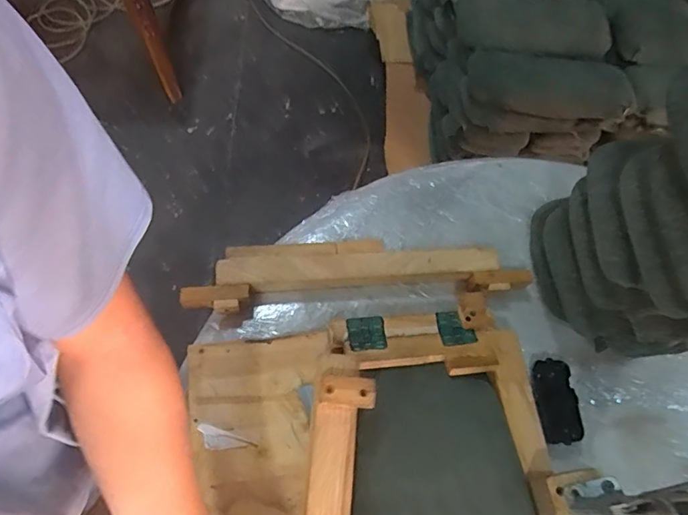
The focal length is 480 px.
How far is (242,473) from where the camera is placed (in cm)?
56.8

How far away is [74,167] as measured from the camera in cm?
25.5

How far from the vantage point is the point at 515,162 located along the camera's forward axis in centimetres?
85.8

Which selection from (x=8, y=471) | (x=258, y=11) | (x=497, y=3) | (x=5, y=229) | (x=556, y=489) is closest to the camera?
(x=5, y=229)

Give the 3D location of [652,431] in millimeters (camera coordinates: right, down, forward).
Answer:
(428, 243, 657)

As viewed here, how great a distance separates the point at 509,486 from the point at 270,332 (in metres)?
0.353

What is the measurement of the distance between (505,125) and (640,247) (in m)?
0.898

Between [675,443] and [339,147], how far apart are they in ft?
4.653

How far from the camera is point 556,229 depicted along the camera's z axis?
72.0cm

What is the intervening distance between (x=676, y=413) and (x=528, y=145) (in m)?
0.913

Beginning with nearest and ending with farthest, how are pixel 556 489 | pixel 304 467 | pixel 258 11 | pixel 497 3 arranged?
pixel 556 489, pixel 304 467, pixel 497 3, pixel 258 11

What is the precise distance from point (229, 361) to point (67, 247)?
1.241ft

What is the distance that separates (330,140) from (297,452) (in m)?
1.415

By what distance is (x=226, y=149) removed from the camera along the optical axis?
1.785 metres

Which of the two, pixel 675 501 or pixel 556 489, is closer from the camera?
pixel 675 501

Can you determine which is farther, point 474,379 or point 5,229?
point 474,379

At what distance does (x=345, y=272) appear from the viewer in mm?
697

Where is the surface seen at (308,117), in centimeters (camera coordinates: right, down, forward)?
(-13.3, -53.6, 187.4)

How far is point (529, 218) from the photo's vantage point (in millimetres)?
792

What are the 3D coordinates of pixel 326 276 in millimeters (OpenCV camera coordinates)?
(-24, 28, 687)

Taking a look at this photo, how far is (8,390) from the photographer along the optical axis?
287mm

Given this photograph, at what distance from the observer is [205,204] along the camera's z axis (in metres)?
1.678
